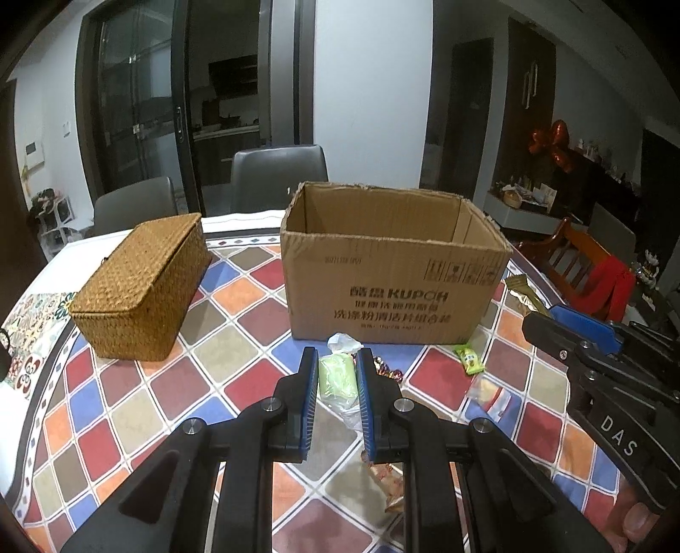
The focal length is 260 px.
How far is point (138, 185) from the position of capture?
63.4cm

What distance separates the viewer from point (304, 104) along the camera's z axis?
104.0cm

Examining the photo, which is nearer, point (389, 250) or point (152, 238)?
point (389, 250)

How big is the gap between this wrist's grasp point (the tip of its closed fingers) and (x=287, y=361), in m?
0.18

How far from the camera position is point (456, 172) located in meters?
2.82

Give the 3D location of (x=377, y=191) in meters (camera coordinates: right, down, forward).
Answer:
(0.054, -0.132, 0.333)

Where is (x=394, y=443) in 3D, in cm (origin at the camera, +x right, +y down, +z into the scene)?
(1.6, 4.3, 6.3)

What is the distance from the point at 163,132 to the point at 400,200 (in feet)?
10.62

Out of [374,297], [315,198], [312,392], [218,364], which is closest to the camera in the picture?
[312,392]

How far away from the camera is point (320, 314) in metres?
0.29

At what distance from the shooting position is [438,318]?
282mm

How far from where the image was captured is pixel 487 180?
2153 mm

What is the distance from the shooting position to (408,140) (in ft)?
3.92

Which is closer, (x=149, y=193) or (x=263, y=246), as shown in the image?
(x=263, y=246)

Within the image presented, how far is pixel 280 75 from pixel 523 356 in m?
1.57

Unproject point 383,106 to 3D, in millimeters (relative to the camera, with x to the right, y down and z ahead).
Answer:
(233, -920, 1071)

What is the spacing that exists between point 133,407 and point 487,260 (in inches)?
16.94

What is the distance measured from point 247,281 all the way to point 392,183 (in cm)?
119.7

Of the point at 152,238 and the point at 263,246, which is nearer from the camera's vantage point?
the point at 152,238

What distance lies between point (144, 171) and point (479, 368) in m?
1.88

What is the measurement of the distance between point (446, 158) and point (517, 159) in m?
1.26

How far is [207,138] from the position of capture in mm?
2638

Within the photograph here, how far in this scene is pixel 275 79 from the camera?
1.07m

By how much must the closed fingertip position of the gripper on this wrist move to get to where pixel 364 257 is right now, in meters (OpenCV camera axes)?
(0.025, -0.063, 0.103)

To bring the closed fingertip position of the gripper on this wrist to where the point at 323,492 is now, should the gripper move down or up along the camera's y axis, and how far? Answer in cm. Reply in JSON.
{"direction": "down", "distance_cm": 14.7}

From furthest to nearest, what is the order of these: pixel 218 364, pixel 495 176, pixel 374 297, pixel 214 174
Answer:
pixel 214 174
pixel 495 176
pixel 218 364
pixel 374 297

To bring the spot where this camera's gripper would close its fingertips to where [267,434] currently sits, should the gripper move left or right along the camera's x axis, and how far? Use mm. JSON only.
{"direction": "left", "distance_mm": 20}
